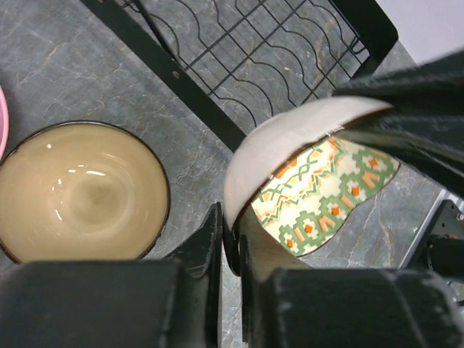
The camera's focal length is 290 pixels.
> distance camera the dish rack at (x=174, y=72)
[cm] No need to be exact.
27 centimetres
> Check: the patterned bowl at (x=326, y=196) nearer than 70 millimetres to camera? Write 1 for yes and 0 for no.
0
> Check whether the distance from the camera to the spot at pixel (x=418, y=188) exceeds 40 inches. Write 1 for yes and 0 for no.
0
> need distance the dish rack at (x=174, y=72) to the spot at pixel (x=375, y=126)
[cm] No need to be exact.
22 centimetres
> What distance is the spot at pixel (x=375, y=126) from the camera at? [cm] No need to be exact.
10 centimetres
